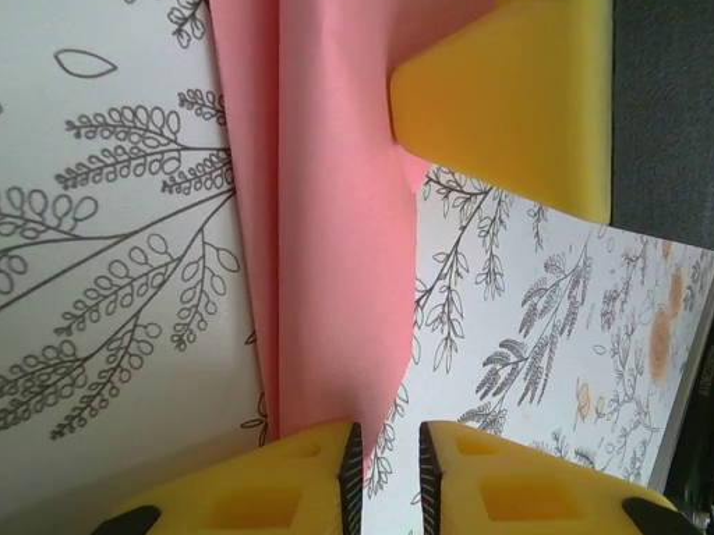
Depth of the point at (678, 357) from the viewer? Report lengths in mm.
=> 311 millimeters
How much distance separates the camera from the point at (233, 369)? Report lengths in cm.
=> 9 centimeters
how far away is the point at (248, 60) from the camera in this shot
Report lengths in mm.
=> 84 millimeters
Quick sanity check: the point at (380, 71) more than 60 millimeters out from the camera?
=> Yes
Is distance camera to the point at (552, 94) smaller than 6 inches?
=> Yes
